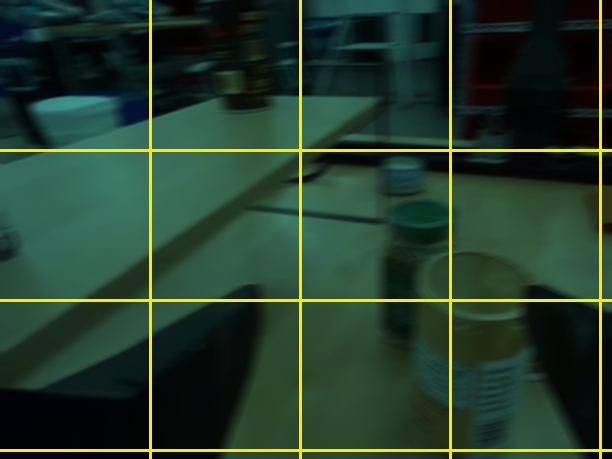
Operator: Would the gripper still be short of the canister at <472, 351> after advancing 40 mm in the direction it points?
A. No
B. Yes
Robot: B
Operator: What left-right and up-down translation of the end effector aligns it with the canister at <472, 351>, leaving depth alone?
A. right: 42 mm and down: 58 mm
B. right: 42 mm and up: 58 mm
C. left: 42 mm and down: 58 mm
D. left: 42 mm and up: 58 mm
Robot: A
